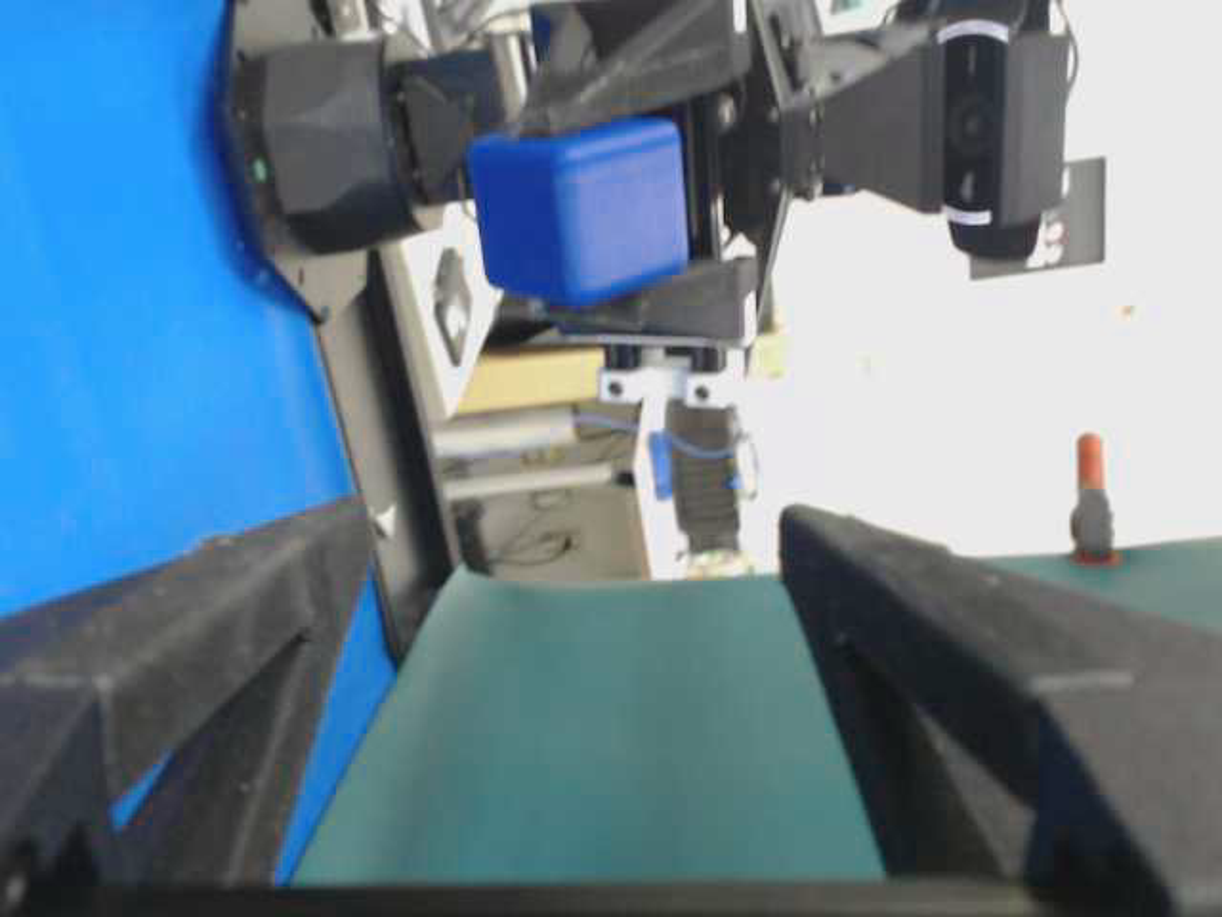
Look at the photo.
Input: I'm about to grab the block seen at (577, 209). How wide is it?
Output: Approximately 5.3 centimeters.
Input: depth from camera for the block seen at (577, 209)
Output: Approximately 29.3 centimeters.
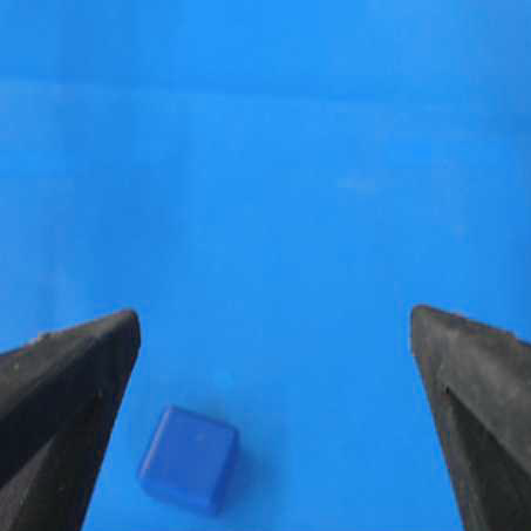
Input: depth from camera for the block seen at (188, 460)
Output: Approximately 37.1 centimeters.
